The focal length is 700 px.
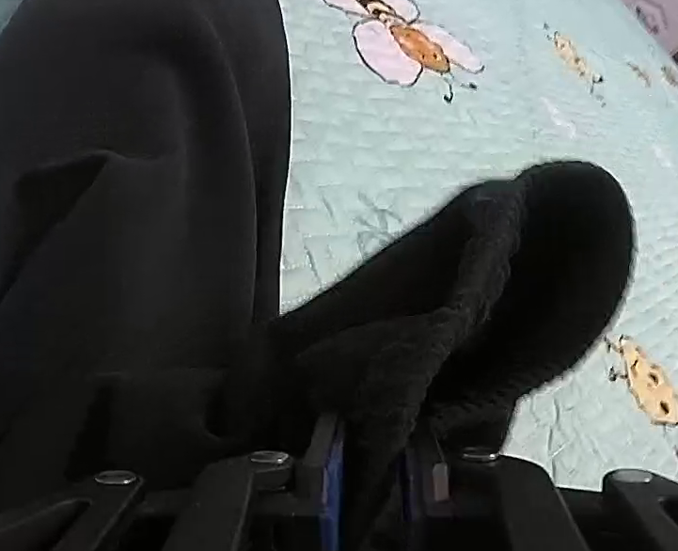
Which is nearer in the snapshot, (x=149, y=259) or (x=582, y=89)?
(x=149, y=259)

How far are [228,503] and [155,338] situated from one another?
0.122 m

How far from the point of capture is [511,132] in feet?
1.816

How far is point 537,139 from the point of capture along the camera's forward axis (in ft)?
1.927

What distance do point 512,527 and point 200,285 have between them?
16.0 cm

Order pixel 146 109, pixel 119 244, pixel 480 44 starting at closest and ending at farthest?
1. pixel 119 244
2. pixel 146 109
3. pixel 480 44

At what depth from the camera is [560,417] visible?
1.215ft

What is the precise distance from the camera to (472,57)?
59.1 centimetres

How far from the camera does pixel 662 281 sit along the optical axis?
24.44 inches

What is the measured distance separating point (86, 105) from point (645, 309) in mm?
483

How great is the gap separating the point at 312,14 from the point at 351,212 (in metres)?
0.170

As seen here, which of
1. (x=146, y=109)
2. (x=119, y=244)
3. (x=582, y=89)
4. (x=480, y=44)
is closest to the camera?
(x=119, y=244)

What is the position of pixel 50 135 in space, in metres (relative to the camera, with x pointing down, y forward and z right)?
(-0.045, 0.210, -0.095)

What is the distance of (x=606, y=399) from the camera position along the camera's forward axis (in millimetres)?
418

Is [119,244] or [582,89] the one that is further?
[582,89]

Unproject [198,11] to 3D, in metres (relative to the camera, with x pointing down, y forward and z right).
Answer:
(-0.103, 0.256, -0.056)

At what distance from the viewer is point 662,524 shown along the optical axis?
0.075 meters

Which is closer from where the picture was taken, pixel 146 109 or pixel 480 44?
pixel 146 109

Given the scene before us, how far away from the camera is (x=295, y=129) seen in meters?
0.354

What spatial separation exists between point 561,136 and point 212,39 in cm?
46.9

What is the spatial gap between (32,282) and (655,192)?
30.48 inches

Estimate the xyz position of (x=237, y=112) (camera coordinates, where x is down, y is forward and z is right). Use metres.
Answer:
(-0.061, 0.253, -0.038)

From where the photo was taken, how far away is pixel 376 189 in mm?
374
